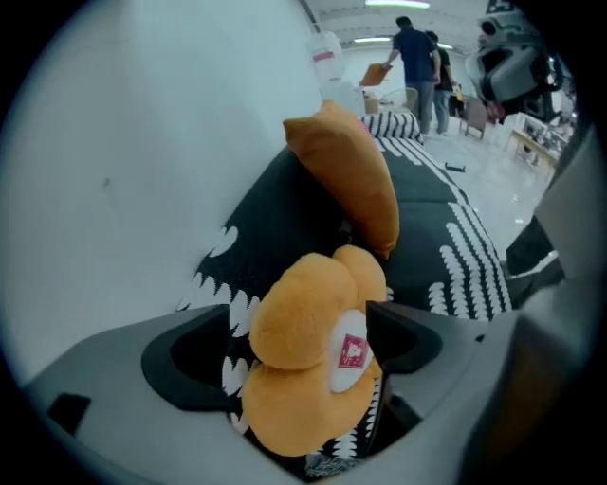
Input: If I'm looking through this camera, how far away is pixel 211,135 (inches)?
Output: around 7 inches
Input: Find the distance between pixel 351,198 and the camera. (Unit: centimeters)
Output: around 25 centimeters
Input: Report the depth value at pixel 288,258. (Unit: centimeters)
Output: around 22 centimeters
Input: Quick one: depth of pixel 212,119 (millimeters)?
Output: around 161 millimeters
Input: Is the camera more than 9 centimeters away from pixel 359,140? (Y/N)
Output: Y
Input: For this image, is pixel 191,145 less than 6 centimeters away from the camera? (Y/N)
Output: N
